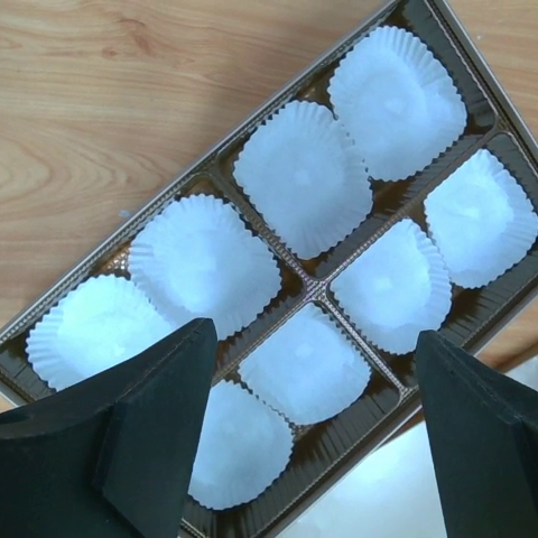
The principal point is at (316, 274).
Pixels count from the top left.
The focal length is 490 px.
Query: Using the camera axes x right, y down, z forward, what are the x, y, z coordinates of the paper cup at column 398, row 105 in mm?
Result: (54, -111, 319)
